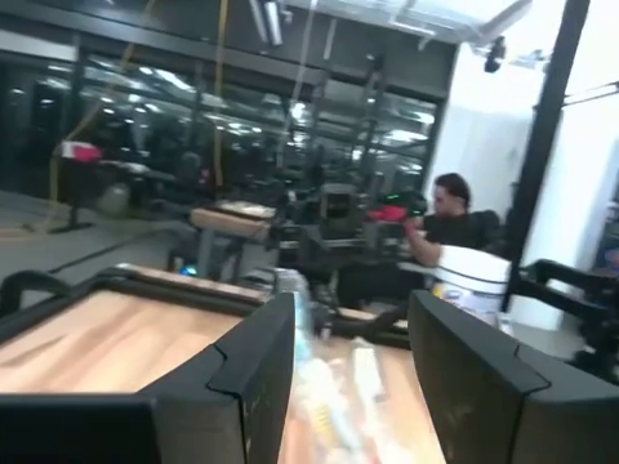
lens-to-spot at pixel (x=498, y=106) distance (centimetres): 473
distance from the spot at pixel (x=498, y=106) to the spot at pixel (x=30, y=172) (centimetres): 537
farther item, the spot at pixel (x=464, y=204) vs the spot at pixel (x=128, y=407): spot at pixel (x=464, y=204)
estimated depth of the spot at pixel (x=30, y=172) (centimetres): 475
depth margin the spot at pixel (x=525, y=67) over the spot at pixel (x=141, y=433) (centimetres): 454
